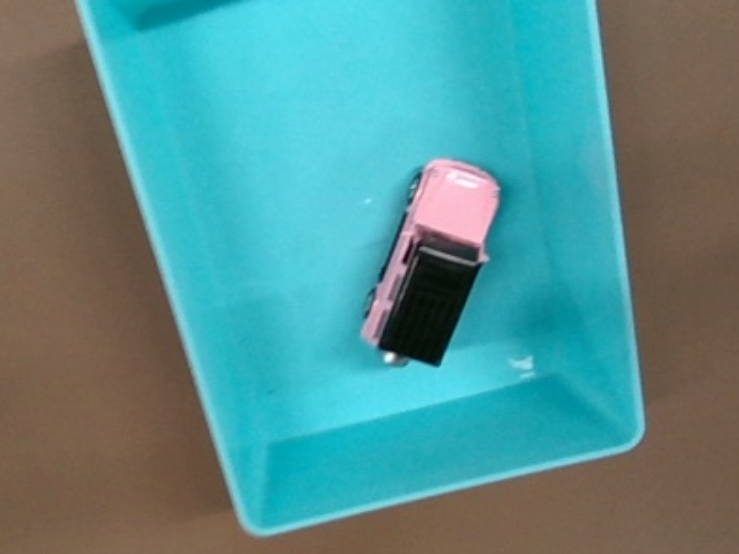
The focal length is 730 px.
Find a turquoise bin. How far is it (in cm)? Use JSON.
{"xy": [300, 53], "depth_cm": 43.9}
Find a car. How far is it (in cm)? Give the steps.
Position in the image: (438, 251)
Endpoints: (395, 365), (470, 165)
Span in the image = sqrt((470 - 395)**2 + (365 - 165)**2) = 214 px
True span ~ 12.8 cm
Depth = focal length * true span / span in the image = 730 * 12.8 / 214 = 43.7 cm
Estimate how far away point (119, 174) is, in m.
0.46
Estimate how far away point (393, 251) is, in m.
0.45
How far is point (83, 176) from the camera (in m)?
0.46
